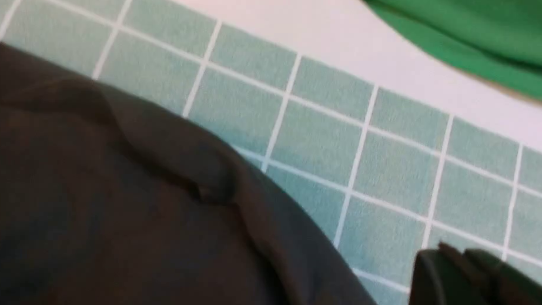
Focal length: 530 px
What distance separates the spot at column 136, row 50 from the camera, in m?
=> 0.278 m.
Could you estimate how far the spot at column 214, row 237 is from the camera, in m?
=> 0.258 m.
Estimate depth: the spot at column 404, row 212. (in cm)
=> 29.4 cm.
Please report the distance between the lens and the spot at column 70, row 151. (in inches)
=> 9.9 in.
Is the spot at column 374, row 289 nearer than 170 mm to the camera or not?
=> Nope.
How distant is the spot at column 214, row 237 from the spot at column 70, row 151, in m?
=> 0.080 m.
